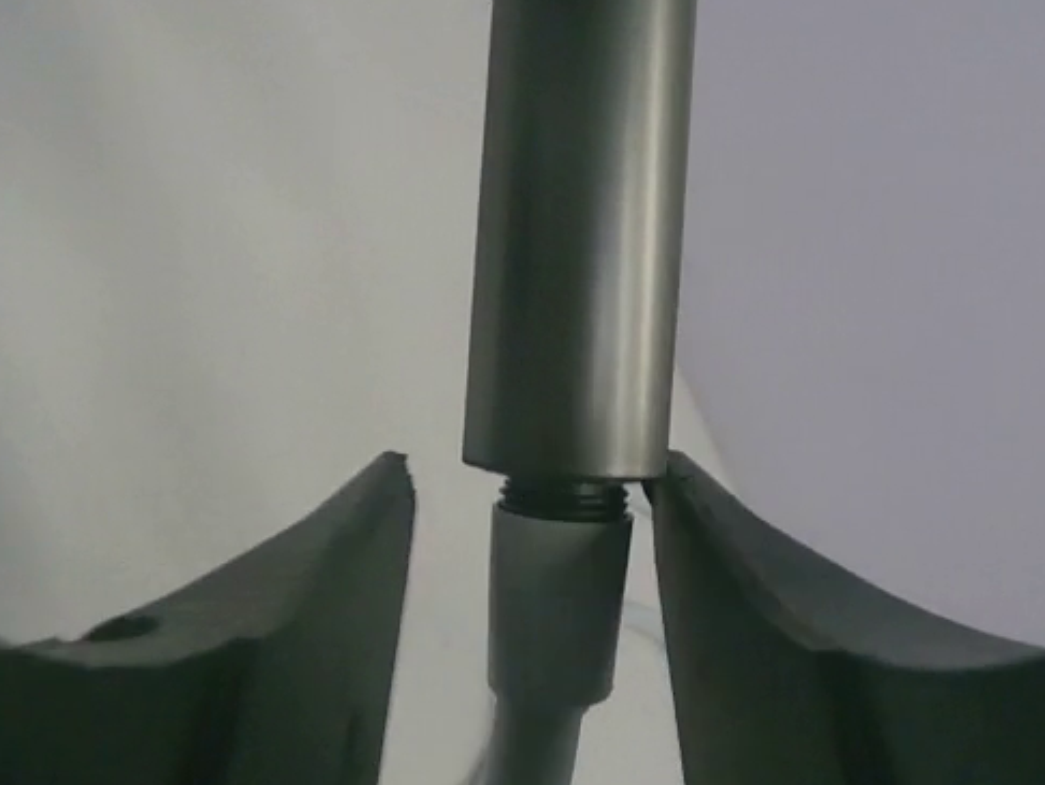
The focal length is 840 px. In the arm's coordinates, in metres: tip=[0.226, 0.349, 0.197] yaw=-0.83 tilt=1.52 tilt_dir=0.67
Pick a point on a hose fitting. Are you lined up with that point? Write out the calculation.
Hose fitting: pixel (555, 592)
Spot straight below the gripper: (528, 457)
Offset right in the picture ≈ -0.004 m
Offset up in the picture ≈ -0.028 m
Picture right, in the arm's axes = (cos(yaw), sin(yaw)) = (cos(-0.83), sin(-0.83)) = (0.675, -0.738)
Picture up, in the arm's axes = (-sin(yaw), cos(yaw)) = (0.738, 0.675)
Move = offset right · picture right + offset up · picture up = -0.004 · (0.675, -0.738) + (-0.028) · (0.738, 0.675) = (-0.023, -0.016) m
Goal = tip + move = (0.226, 0.349) + (-0.023, -0.016) = (0.203, 0.333) m
Length of the move = √((-0.023)² + (-0.016)²) = 0.028 m
Lined up (within 0.02 m)? 0.028 ≥ 0.02, so no
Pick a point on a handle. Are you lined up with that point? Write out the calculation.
Handle: pixel (579, 186)
Spot straight below the gripper: (528, 457)
Offset right in the picture ≈ -0.030 m, ignoring height (the point only appears right of the landing spot because of the viewpoint)
Offset up in the picture ≈ 0.022 m
Picture right, in the arm's axes = (cos(yaw), sin(yaw)) = (cos(-0.83), sin(-0.83)) = (0.675, -0.738)
Picture up, in the arm's axes = (-sin(yaw), cos(yaw)) = (0.738, 0.675)
Move = offset right · picture right + offset up · picture up = -0.030 · (0.675, -0.738) + 0.022 · (0.738, 0.675) = (-0.004, 0.037) m
Goal = tip + move = (0.226, 0.349) + (-0.004, 0.037) = (0.222, 0.386) m
Length of the move = √((-0.004)² + 0.037²) = 0.037 m
Lined up (within 0.02 m)? 0.037 ≥ 0.02, so no
